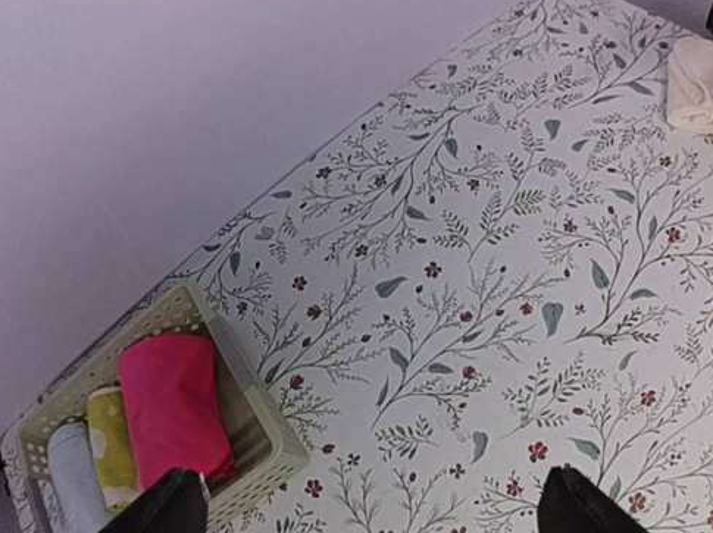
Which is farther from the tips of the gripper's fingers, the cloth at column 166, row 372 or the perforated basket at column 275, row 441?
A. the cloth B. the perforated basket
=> A. the cloth
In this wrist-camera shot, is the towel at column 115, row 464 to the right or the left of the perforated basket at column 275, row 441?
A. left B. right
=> A. left
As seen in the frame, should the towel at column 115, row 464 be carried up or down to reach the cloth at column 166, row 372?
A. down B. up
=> B. up
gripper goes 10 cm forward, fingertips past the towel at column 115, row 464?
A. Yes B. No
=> B. No
